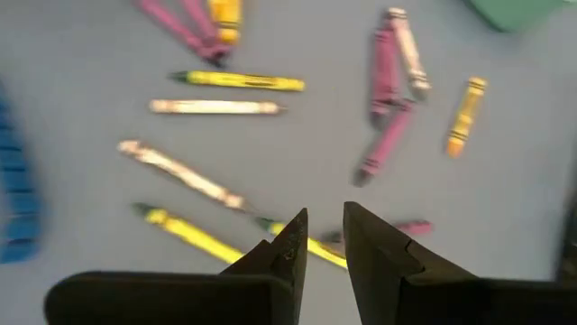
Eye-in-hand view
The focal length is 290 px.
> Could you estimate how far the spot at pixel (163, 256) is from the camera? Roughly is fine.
I'd estimate 18 cm.
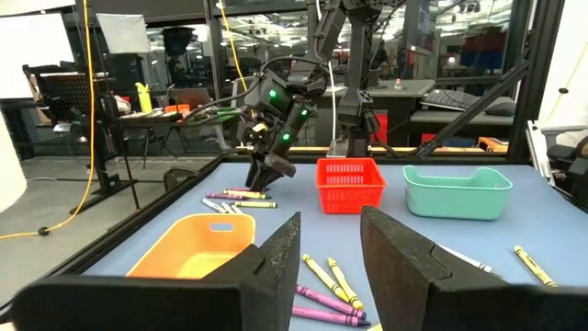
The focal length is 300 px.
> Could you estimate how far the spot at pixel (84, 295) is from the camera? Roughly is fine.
I'd estimate 4 cm.
